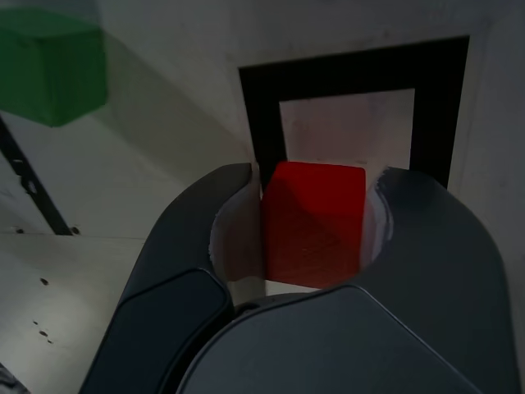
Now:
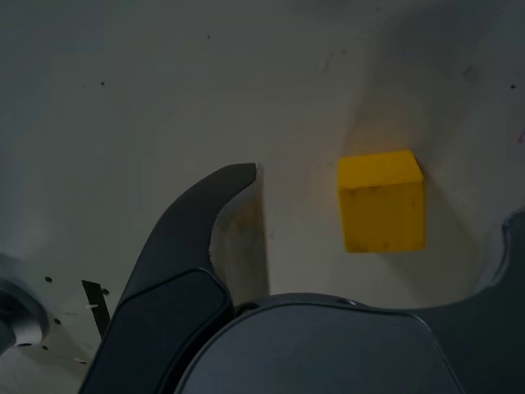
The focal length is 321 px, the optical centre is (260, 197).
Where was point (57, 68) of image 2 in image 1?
out of view
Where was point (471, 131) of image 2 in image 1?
out of view
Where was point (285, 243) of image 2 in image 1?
out of view
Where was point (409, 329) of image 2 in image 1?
on the gripper
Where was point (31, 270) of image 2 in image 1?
out of view
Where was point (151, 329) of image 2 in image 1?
on the gripper
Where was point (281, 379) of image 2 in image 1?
on the gripper
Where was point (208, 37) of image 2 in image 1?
out of view
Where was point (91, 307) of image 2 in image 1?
out of view
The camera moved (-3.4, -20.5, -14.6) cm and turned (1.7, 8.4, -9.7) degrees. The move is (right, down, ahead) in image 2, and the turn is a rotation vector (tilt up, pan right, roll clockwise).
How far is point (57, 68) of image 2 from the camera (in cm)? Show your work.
Match in image 1: out of view, so can't triangulate
Depth by eye ~ 20.7 cm
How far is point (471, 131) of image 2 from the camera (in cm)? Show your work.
Match in image 1: out of view, so can't triangulate
Depth by eye ~ 16.8 cm
